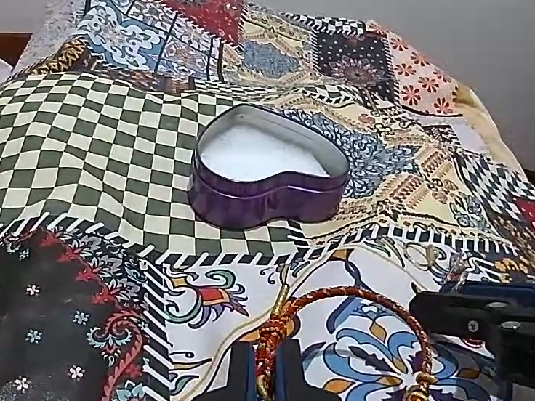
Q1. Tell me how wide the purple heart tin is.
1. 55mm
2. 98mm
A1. 2

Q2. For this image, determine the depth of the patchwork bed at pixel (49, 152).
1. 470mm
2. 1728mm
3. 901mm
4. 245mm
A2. 4

